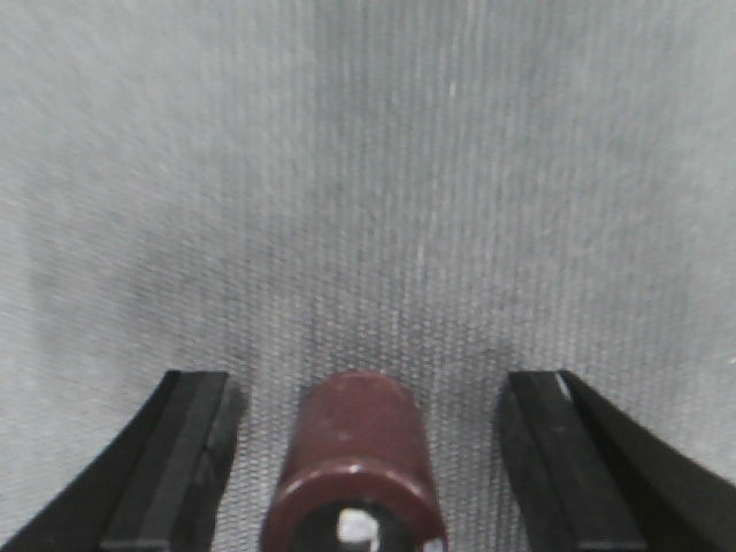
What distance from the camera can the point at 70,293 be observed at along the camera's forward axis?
0.123 m

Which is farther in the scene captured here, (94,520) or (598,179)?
(598,179)

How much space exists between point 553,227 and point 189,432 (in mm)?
82

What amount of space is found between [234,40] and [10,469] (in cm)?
10.8

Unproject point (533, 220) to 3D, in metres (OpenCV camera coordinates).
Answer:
(0.035, -0.008, 0.121)

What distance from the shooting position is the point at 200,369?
0.126 metres

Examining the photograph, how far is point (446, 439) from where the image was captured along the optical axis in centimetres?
13.0

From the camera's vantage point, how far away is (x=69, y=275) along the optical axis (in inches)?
4.83

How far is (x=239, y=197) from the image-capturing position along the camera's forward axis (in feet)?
0.393

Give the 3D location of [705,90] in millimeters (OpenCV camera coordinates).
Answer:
(69, -34, 117)

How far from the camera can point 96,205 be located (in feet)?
0.393

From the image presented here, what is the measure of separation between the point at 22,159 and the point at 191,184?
35mm

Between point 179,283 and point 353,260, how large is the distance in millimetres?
38

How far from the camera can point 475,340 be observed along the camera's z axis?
0.126 metres

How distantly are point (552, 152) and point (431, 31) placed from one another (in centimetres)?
3.5

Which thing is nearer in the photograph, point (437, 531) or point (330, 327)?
point (437, 531)

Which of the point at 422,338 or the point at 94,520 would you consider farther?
the point at 422,338

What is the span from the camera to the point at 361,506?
0.086 m

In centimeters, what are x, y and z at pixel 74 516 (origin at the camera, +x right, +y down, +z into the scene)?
(-3.8, 3.4, 7.4)

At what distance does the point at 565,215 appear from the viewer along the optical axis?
121 millimetres

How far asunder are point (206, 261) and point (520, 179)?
2.71 inches
